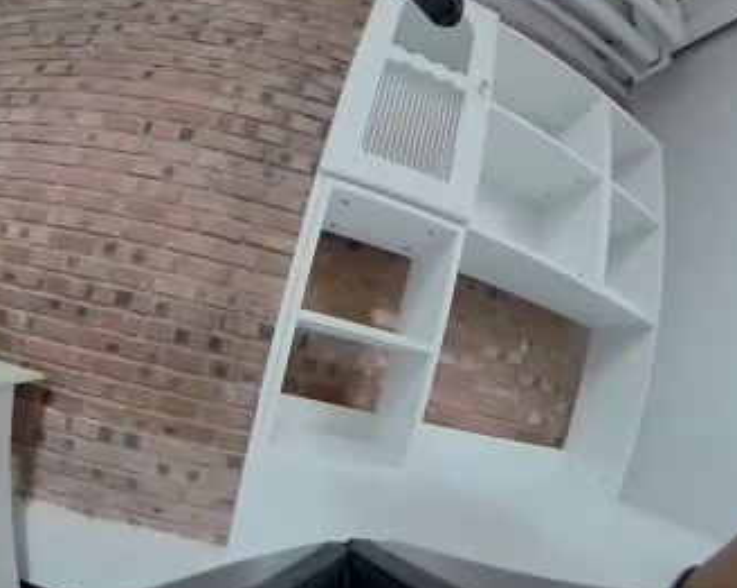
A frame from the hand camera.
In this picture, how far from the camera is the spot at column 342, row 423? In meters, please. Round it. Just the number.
0.76

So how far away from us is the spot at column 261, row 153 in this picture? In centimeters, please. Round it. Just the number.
88

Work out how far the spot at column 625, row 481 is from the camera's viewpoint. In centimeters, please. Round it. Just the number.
74

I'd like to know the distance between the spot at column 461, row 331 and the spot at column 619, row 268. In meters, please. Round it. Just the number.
0.57

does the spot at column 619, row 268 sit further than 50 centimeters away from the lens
Yes.

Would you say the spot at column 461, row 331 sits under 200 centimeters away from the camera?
Yes.

